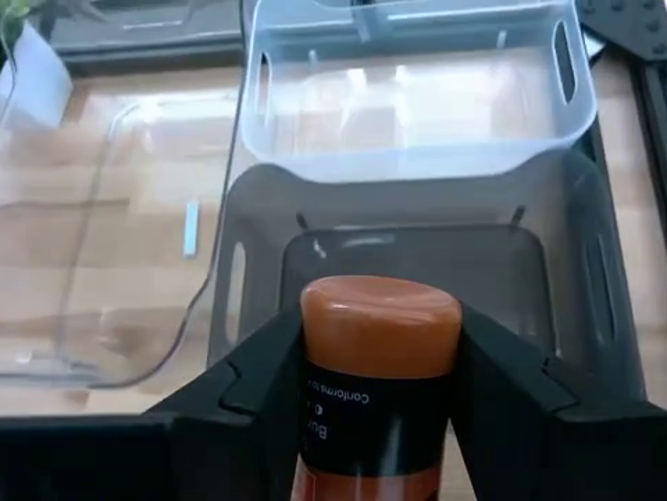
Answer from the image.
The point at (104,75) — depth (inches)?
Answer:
I'd say 16.3 inches.
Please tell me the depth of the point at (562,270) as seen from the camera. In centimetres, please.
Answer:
Estimated at 27.7 centimetres.
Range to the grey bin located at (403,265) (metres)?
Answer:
Depth: 0.309 metres.
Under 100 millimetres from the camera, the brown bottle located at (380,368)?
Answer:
yes
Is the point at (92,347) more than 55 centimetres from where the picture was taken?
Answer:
no
